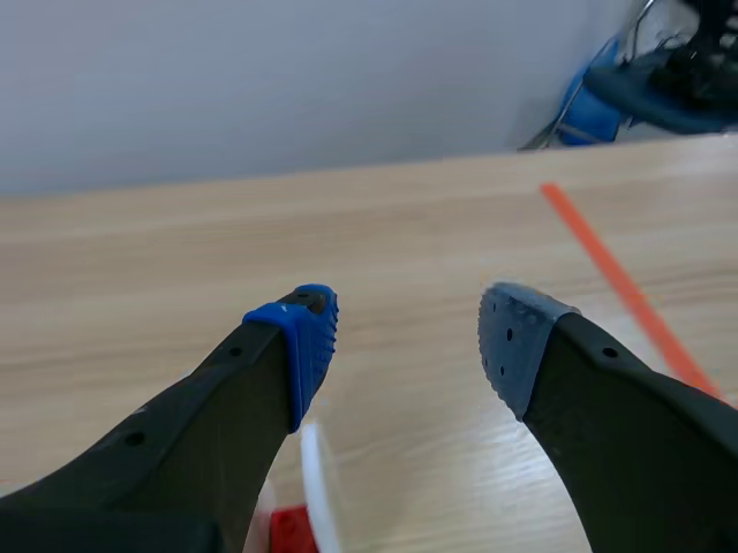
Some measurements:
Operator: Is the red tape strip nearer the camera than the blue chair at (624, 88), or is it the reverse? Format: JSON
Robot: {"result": "red tape strip"}
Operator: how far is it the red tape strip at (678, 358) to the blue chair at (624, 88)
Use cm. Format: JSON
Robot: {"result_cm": 133.6}
